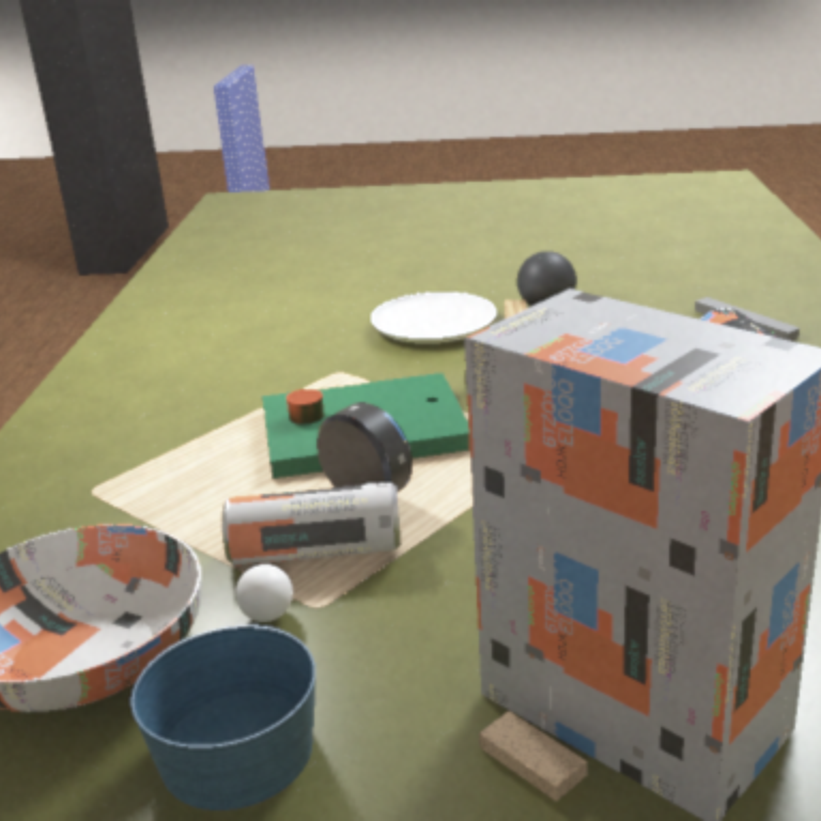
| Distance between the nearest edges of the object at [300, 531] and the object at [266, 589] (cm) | 3 |
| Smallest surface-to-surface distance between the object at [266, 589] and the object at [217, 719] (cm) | 7 |
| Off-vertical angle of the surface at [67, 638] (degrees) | 90 |
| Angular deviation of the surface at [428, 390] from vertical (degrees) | 89 |
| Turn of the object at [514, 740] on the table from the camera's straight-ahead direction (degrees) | 40 |
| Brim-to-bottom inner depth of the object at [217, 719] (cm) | 5 |
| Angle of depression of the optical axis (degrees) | 26 |
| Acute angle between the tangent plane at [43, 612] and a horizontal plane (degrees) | 29 |
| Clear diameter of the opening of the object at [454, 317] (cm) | 14 |
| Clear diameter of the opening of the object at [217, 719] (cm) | 10 |
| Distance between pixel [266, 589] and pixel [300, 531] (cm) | 7 |
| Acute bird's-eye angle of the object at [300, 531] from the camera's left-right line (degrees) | 3 |
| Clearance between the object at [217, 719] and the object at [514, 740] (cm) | 10 |
